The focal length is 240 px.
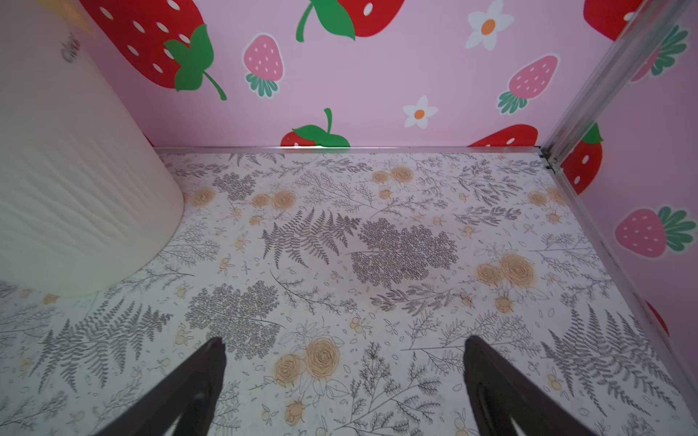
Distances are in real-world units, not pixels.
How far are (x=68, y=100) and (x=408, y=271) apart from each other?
40.9 cm

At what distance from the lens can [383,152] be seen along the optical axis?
481 mm

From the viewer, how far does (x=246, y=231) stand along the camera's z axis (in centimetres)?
39.0

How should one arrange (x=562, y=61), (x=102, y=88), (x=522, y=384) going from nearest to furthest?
(x=522, y=384), (x=102, y=88), (x=562, y=61)

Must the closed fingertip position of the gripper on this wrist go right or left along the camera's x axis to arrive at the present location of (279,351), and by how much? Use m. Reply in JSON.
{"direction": "left", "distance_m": 0.076}

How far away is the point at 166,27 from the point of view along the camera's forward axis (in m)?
0.376

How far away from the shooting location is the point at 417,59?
0.390 meters

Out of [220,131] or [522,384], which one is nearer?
[522,384]

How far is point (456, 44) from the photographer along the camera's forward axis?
0.373m

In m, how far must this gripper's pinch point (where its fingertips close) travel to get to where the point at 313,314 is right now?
0.233

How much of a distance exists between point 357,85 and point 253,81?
184 mm

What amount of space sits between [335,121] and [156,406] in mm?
468

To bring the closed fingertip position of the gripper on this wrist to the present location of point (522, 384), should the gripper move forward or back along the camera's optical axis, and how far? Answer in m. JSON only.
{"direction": "back", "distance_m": 0.025}

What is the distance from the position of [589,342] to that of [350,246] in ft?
0.989

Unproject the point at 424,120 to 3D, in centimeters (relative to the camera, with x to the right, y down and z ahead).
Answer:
(15.2, -16.6, 47.0)

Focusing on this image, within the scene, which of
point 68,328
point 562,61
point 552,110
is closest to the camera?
point 68,328

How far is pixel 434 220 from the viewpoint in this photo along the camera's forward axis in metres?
0.386

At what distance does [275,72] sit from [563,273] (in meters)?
0.520

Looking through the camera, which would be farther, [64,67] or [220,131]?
[220,131]

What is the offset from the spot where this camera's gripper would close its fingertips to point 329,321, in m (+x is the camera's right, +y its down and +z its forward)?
(-0.019, 0.077, 0.213)

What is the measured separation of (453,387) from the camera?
0.264m

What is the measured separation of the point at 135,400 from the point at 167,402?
31.1cm

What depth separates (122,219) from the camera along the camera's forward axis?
0.309 m

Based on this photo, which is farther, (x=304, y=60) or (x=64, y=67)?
(x=304, y=60)

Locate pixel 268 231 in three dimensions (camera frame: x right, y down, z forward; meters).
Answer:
(-0.122, 0.028, 0.388)

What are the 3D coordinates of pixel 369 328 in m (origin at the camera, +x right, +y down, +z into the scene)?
(0.030, 0.133, 0.301)

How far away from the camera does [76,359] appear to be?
0.969ft
